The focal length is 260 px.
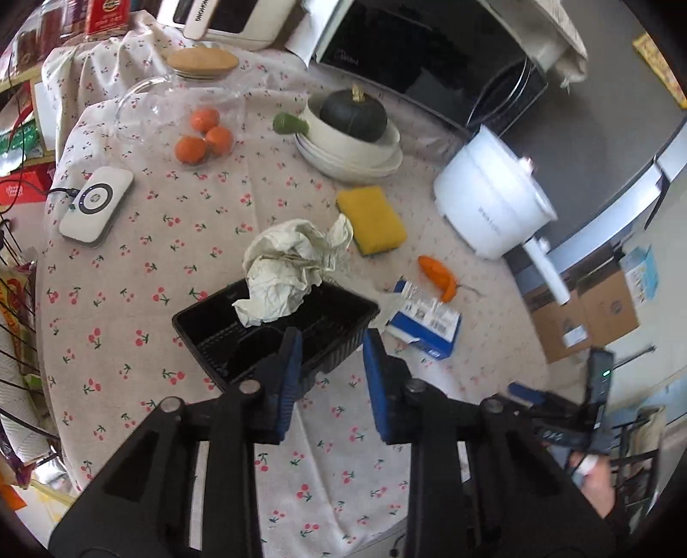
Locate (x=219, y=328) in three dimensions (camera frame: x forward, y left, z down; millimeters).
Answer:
(175, 81, 42)

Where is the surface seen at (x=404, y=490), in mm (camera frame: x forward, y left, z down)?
(193, -75, 226)

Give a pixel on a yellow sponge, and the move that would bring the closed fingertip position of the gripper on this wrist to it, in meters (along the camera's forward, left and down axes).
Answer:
(372, 219), offset (0.184, -0.048, -0.096)

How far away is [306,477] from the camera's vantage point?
0.563 feet

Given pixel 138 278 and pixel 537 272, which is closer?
pixel 138 278

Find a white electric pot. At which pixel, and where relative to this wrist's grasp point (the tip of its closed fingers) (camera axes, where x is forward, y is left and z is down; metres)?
(494,202), offset (0.240, -0.271, -0.148)

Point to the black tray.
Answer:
(275, 331)

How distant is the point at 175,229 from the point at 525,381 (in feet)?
1.869

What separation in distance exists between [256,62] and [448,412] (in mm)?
458

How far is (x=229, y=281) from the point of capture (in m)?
0.230

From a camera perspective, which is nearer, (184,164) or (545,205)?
(184,164)

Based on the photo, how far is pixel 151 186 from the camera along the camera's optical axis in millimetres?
229

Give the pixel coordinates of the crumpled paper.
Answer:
[292, 266]

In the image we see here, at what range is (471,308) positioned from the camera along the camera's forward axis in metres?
0.365

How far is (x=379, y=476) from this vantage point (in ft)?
0.640

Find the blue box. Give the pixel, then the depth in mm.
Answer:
[425,322], 272 mm

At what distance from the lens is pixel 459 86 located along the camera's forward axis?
35.9 cm

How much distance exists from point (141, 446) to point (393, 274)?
309 mm

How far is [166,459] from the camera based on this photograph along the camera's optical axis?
4.5 cm

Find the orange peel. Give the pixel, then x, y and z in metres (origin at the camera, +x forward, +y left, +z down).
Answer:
[438, 273], at (0.327, -0.139, 0.004)

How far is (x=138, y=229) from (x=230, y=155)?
0.157 metres

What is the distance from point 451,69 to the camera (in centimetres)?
32.2

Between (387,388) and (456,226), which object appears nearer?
(387,388)
